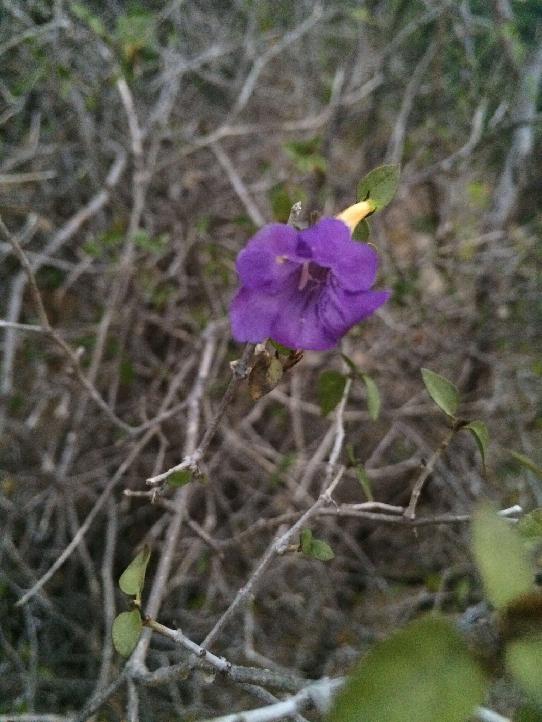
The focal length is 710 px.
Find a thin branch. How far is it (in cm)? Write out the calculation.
Pixel: (268, 561)
Edge pixels: (202, 644), (343, 467)
Size in pixels = sqrt((343 - 202)^2 + (644 - 467)^2) = 226 px
True size ≈ 6.4 cm
Depth = focal length * true size / size in pixels = 710 * 6.4 / 226 = 20.1 cm
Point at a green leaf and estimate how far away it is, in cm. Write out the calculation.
Pixel: (500, 558)
Edge pixels: (483, 507), (513, 599)
Size in pixels = sqrt((513 - 483)^2 + (599 - 507)^2) = 97 px
True size ≈ 1.9 cm
Depth = focal length * true size / size in pixels = 710 * 1.9 / 97 = 13.9 cm
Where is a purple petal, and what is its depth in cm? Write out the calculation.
Pixel: (323, 318)
Edge pixels: (271, 335), (388, 294)
Size in pixels = sqrt((388 - 271)^2 + (335 - 294)^2) = 124 px
True size ≈ 3.8 cm
Depth = focal length * true size / size in pixels = 710 * 3.8 / 124 = 21.8 cm
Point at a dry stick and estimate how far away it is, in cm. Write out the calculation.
Pixel: (178, 506)
Edge pixels: (138, 673), (216, 324)
Size in pixels = sqrt((216 - 138)^2 + (673 - 324)^2) = 358 px
True size ≈ 14.7 cm
Depth = focal length * true size / size in pixels = 710 * 14.7 / 358 = 29.2 cm
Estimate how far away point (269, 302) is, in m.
0.221
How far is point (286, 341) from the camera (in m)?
0.209
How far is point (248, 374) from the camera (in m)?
0.206
